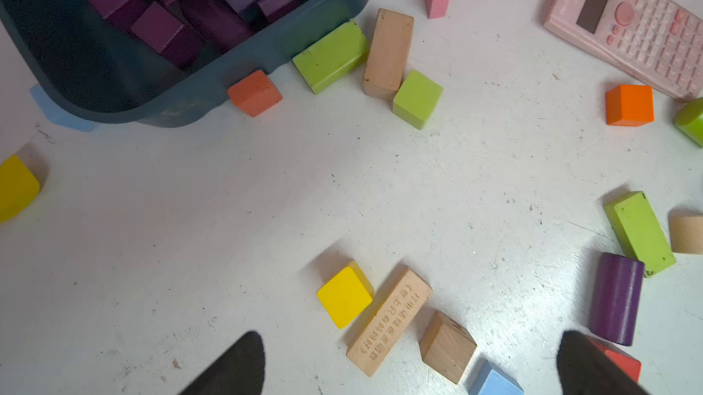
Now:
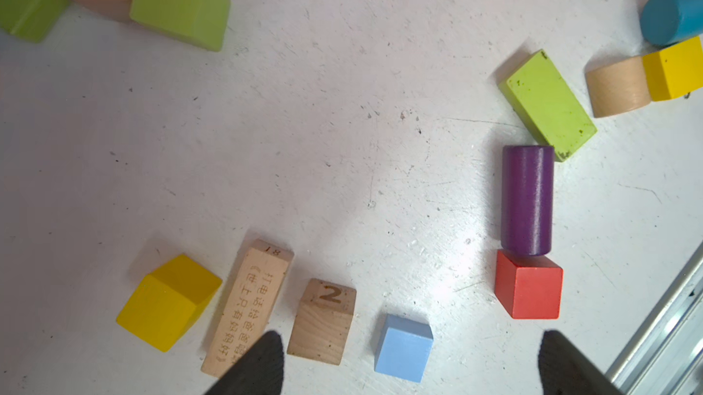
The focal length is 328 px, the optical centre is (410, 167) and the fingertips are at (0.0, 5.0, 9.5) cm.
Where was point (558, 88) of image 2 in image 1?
[650, 221]
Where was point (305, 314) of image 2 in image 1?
[443, 333]
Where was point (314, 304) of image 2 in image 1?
[451, 328]
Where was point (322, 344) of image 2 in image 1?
[449, 362]
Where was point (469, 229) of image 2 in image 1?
[563, 310]
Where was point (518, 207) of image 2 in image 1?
[609, 303]
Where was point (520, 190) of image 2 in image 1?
[613, 289]
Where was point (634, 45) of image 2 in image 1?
out of view
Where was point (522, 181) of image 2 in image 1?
[616, 282]
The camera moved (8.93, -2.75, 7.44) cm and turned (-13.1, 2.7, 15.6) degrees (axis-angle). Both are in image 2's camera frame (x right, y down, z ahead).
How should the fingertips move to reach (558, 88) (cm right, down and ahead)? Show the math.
Match in image 1: (650, 221)
Lens distortion: small
Corrected for the turn = (650, 221) rotated by (13.1, -2.7, -15.6) degrees = (625, 83)
Parallax in x = 625 - 558 = 67 px
Pixels from centre = 625 - 410 = 215 px
Depth = (focal length * move right - pixels from centre * move ahead) / parallax = (328 * 8.93 - 215 * 7.44) / 67 = (2929.04 - 1599.6) / 67 = 1329.44 / 67 = 19.8 cm
Right of the camera ≈ 9.0 cm
Down from the camera ≈ -4.5 cm
From the fingertips = (right, down, depth) - fingertips = (9.0, -4.5, 19.8) - (0.0, 5.0, 9.5) = (9.0, -9.5, 10.3) cm
Between the fingers? no
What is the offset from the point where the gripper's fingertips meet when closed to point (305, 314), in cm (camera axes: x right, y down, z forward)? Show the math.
Match in image 1: (443, 333)
Lens distortion: small
Corrected for the turn = (443, 333) rotated by (13.1, -2.7, -15.6) degrees = (456, 236)
Parallax in x = 456 - 305 = 151 px
Pixels from centre = 456 - 410 = 46 px
Depth = (focal length * move right - pixels from centre * move ahead) / parallax = (328 * 8.93 - 46 * 7.44) / 151 = (2929.04 - 342.24) / 151 = 2586.8 / 151 = 17.1 cm
Right of the camera ≈ -5.5 cm
Down from the camera ≈ 7.3 cm
From the fingertips = (right, down, depth) - fingertips = (-5.5, 7.3, 17.1) - (0.0, 5.0, 9.5) = (-5.5, 2.3, 7.6) cm
Between the fingers? no
